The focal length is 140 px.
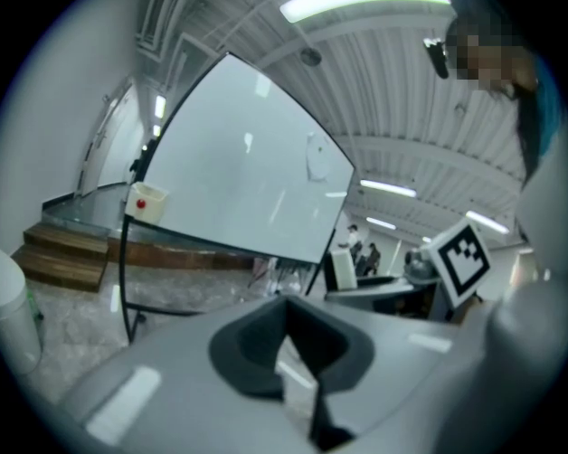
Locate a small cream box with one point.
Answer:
[145,202]

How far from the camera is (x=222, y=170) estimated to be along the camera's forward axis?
0.546m

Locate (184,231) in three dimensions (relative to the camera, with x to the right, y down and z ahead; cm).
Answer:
(-43.4, 2.1, 51.7)

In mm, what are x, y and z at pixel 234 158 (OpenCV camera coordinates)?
(-223, -309, 561)

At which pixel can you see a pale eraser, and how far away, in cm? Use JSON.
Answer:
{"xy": [341, 265], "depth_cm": 16.1}

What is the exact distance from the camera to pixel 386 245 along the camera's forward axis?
178.95 inches

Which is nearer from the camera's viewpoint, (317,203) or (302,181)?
(302,181)

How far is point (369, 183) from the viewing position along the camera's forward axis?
259.7 cm

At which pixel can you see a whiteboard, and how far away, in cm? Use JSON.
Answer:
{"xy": [238, 170], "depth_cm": 58.4}

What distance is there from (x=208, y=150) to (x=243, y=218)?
1.141 ft

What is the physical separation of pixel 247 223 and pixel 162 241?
1512mm

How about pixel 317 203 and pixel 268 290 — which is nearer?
pixel 317 203

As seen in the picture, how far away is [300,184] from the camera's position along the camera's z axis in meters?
0.799

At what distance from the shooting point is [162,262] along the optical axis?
4.317 feet

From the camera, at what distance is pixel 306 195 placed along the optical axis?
0.842 m

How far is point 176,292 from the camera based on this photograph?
112.2 centimetres

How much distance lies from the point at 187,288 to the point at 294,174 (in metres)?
1.598

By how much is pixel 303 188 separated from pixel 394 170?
2798mm

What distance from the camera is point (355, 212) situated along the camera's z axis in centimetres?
418.7

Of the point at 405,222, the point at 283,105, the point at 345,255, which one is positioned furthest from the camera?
the point at 405,222
